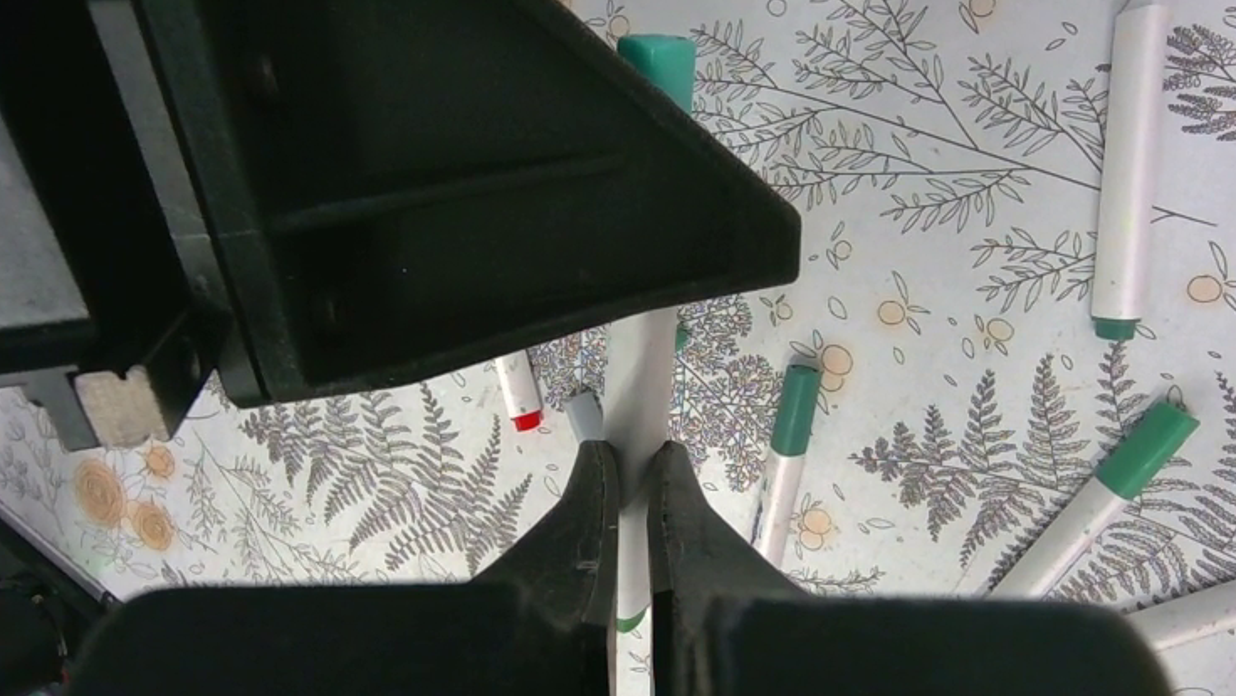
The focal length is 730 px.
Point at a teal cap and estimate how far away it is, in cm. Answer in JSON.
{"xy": [1167, 426], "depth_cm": 21.6}
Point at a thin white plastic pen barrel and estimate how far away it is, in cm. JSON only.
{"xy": [1142, 22], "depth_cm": 20.0}
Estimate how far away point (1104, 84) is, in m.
0.212
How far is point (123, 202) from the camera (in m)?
0.083
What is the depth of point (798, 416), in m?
0.251
